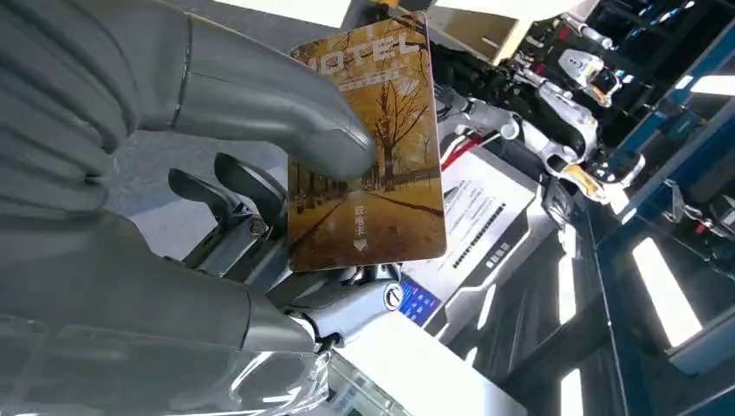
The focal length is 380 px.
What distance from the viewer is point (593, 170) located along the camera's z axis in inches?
75.91

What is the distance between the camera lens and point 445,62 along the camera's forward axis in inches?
76.10

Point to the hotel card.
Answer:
(403, 160)

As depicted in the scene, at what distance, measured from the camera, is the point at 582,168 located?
1.926 metres

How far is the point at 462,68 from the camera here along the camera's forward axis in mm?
1899
